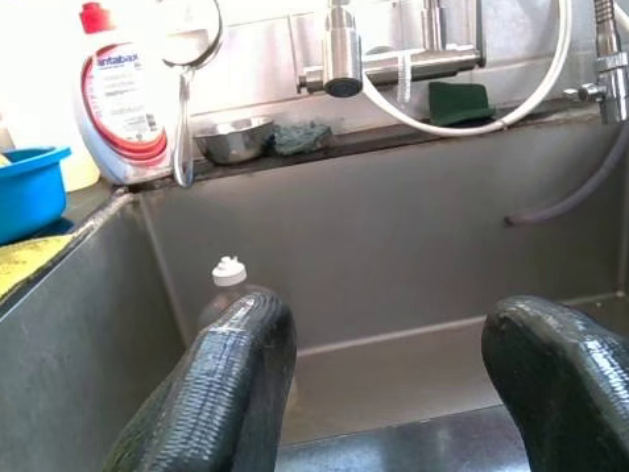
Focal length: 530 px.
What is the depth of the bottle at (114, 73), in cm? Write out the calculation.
Actual size: about 6.5 cm
Edges: (77, 78), (152, 68)
Size in pixels = sqrt((152 - 77)^2 + (78 - 68)^2) = 76 px
Distance = focal length * actual size / size in pixels = 530 * 6.5 / 76 = 45.3 cm
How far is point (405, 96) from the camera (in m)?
0.486
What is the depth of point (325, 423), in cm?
50.9
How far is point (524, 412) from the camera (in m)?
0.089
